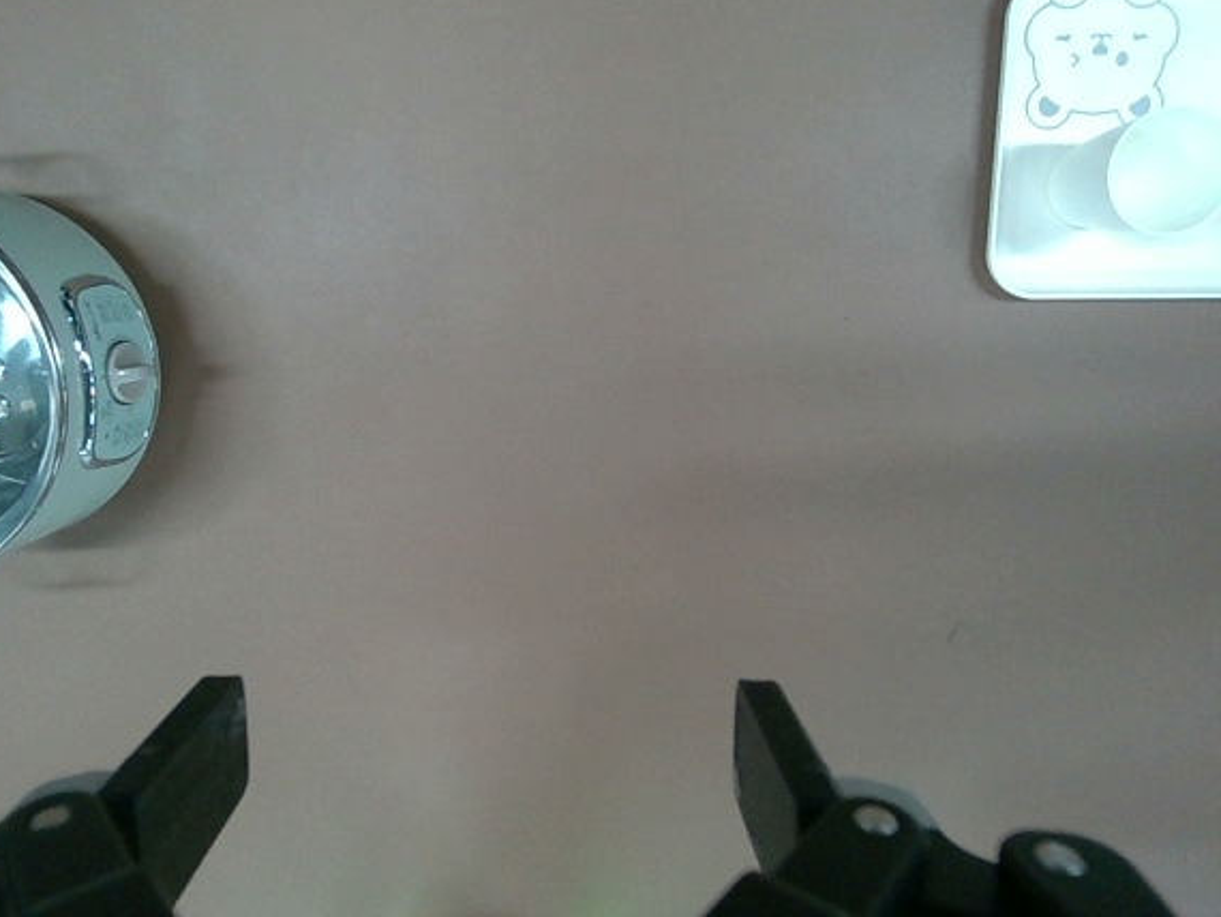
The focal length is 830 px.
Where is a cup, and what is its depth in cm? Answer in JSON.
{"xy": [1147, 176], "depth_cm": 49.8}
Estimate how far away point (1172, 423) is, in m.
0.604
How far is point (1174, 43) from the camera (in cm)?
55.8
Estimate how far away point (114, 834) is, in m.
0.101
